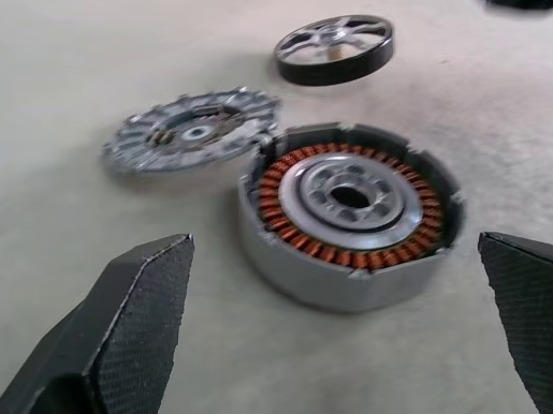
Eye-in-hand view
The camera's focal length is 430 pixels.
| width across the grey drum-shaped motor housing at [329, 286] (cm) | 7 |
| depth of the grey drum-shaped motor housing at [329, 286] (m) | 0.12 |
